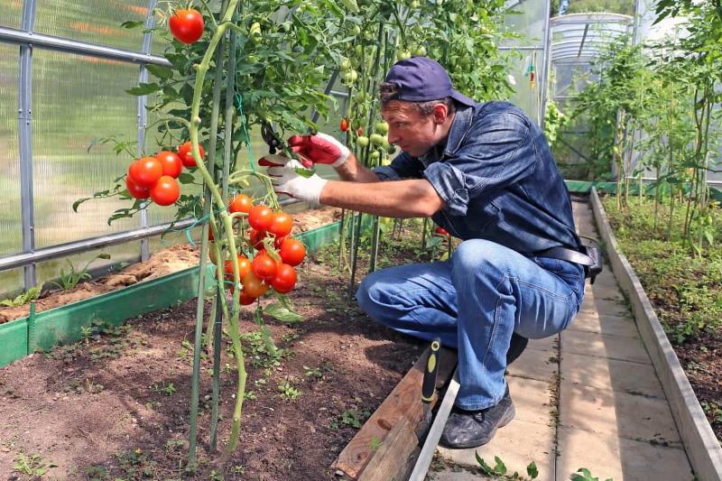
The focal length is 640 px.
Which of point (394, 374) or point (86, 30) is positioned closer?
point (394, 374)

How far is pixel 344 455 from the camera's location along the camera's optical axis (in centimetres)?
190

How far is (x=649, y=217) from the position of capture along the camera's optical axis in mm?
6660

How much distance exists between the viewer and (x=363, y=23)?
2.96m

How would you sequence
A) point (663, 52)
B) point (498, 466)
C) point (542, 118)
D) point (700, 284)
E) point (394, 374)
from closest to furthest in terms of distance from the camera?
point (498, 466)
point (394, 374)
point (700, 284)
point (663, 52)
point (542, 118)

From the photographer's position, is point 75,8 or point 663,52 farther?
point 663,52

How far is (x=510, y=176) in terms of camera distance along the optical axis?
232 centimetres

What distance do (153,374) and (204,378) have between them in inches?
7.4

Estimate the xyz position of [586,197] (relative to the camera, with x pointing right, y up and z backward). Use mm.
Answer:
(3515, 676, -9969)

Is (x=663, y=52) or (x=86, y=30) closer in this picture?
(x=86, y=30)

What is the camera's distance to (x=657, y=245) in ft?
17.3

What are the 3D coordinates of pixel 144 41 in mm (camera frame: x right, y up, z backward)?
(-1221, 1127, -3607)

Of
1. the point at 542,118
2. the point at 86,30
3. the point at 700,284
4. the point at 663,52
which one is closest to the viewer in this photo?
the point at 86,30

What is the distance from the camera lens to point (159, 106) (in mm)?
2062

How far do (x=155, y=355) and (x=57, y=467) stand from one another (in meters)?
0.77

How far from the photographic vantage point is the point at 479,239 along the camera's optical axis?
242 cm

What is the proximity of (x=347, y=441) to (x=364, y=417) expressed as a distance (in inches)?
7.0

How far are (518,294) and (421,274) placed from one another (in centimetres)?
58

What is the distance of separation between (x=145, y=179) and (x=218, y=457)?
90 centimetres

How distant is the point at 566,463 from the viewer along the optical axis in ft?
7.32

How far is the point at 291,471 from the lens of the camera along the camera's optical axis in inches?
75.2

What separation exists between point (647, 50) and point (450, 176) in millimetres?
8148

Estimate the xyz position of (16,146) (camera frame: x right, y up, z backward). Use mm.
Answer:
(-1573, 429, -2918)
